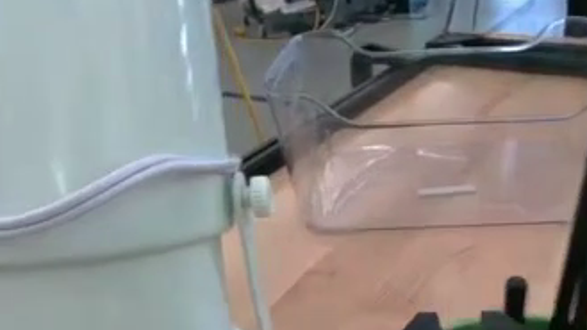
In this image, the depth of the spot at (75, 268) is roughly 20.2 centimetres.
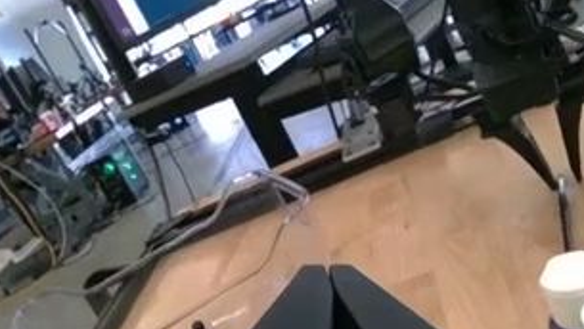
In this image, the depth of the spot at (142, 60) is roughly 132.9 centimetres.
